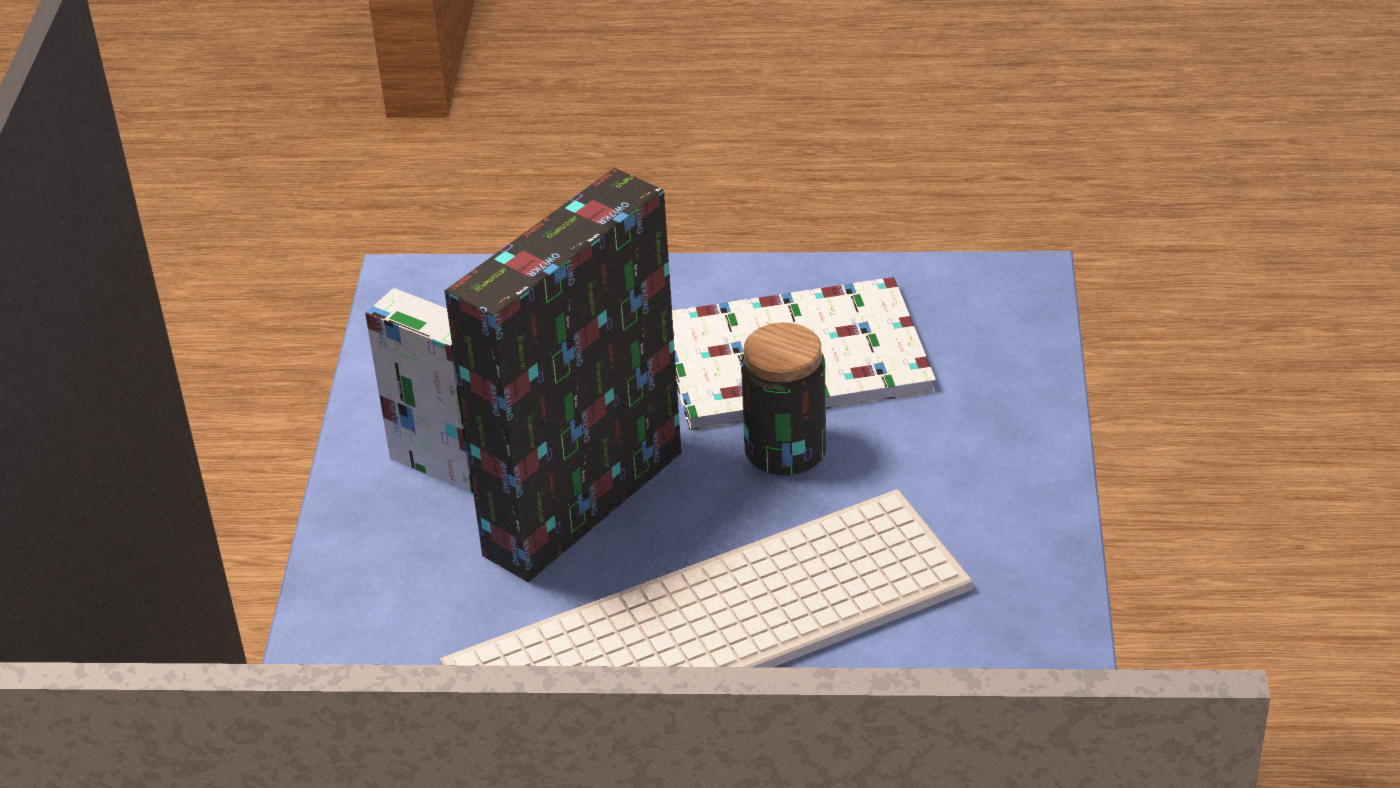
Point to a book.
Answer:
(847, 330)

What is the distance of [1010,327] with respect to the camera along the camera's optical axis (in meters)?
2.341

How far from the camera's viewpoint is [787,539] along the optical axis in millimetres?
2110

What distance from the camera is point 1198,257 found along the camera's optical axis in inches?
150.85

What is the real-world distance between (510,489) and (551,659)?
146 mm

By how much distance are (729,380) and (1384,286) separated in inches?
71.12

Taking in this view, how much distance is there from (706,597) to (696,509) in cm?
12.7

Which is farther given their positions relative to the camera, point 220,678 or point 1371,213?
point 1371,213

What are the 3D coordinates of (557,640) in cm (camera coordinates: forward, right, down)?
(203.1, -11.8, 20.5)

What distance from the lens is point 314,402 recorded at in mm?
3661

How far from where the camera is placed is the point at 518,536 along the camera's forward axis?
6.808 feet

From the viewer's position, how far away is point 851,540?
82.90 inches

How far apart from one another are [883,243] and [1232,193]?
0.578m

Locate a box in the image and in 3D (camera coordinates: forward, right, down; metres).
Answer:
(567, 371), at (2.026, -0.110, -0.019)

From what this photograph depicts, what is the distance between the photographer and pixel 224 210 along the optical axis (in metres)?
4.042

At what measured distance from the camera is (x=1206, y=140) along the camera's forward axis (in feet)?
13.348

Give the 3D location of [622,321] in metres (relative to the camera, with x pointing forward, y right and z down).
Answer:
(2.061, -0.065, -0.061)

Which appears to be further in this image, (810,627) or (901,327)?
(901,327)

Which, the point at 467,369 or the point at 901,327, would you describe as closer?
the point at 467,369
